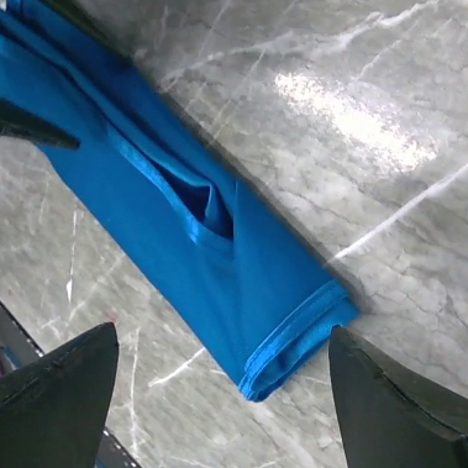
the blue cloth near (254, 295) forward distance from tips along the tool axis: 4.6 cm.
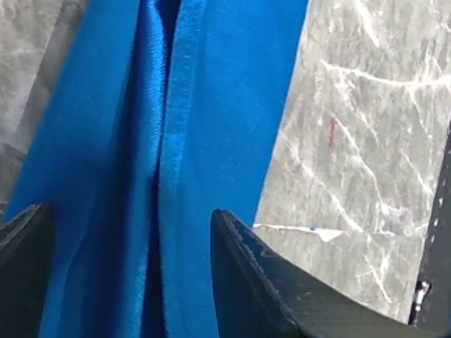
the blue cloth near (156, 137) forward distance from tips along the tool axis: 2.9 cm.
